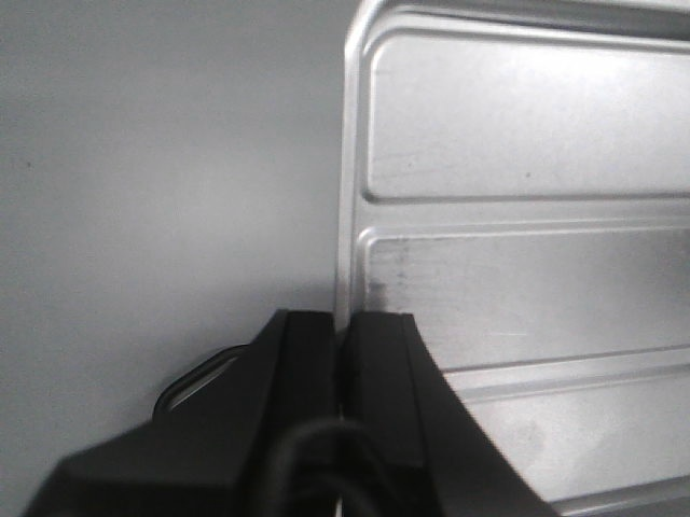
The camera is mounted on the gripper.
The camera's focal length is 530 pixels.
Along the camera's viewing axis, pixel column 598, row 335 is 17 cm out.
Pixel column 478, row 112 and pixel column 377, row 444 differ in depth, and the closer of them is pixel column 377, row 444.
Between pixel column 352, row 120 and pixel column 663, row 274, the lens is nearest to pixel column 352, row 120.
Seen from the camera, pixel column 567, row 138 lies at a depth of 15 cm.
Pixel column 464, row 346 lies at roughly 16 cm from the camera.
